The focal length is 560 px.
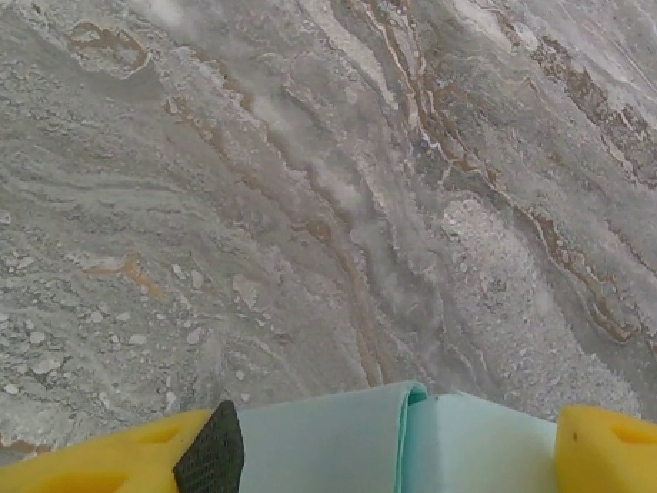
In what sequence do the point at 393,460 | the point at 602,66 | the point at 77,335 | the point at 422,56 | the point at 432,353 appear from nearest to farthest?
the point at 393,460 < the point at 77,335 < the point at 432,353 < the point at 422,56 < the point at 602,66

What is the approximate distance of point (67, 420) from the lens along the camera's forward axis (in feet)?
0.50

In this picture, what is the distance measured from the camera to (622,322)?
0.881 ft

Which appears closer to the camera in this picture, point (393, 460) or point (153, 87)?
point (393, 460)

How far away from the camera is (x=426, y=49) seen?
240 millimetres

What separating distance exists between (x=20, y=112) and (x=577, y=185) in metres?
0.24

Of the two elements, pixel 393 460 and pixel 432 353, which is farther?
pixel 432 353

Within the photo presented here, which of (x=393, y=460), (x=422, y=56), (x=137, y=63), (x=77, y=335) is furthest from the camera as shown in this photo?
(x=422, y=56)

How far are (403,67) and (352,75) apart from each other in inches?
1.07

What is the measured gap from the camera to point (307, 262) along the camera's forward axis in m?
0.19

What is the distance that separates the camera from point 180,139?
0.594 feet

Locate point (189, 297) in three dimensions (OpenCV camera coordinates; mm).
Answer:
(-41, 15, 173)

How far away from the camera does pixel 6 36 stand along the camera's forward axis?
0.16m

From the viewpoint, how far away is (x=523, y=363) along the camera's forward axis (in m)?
0.23

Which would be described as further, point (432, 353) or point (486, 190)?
point (486, 190)

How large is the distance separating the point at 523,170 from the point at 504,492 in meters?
0.19

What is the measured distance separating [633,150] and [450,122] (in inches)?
5.42

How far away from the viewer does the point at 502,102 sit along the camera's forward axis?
0.26 metres

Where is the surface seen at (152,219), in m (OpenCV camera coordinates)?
(-0.052, -0.008, 0.172)

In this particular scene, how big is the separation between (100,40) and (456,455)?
0.15 meters

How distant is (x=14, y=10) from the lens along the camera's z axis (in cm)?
16.5

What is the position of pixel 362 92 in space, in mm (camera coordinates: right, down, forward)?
(13, -61, 218)

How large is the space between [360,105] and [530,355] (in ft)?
0.42
